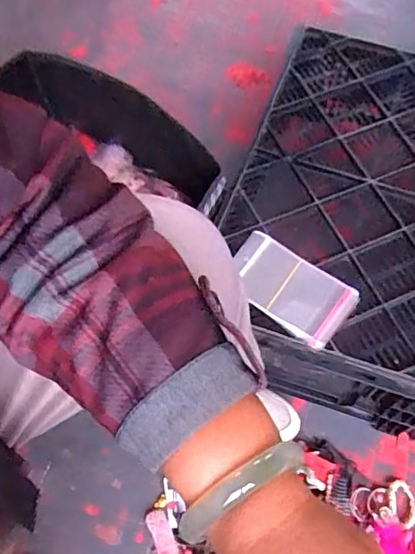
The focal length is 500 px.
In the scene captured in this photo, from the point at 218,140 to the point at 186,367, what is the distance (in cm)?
94.0

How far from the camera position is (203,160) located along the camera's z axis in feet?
2.658

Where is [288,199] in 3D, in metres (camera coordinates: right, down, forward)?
(0.122, -0.106, 0.760)

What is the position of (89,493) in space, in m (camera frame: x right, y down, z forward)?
(-0.174, 0.324, 0.713)

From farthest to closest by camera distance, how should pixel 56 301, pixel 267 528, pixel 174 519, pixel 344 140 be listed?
pixel 344 140 > pixel 174 519 > pixel 56 301 > pixel 267 528

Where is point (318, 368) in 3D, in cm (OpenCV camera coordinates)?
(14.7, 12.3, 64.1)

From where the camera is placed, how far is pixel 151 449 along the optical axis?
23.4 cm

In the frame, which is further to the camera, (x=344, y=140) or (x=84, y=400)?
(x=344, y=140)

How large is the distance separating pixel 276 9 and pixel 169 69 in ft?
0.935

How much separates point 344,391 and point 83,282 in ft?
1.715

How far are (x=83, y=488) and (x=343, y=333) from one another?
443mm

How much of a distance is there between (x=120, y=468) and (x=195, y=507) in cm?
54.6

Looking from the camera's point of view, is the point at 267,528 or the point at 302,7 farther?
the point at 302,7

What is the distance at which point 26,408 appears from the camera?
386mm

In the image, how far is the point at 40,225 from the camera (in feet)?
0.881

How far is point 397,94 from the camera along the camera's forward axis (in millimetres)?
844

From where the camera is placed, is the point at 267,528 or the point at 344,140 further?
the point at 344,140

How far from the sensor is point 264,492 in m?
0.220

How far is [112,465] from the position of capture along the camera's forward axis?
28.65 inches

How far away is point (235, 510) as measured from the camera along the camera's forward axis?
0.216 m

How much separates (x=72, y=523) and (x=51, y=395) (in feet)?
1.374

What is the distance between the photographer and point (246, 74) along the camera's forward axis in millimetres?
1152

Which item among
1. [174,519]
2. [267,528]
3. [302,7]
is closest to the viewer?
[267,528]
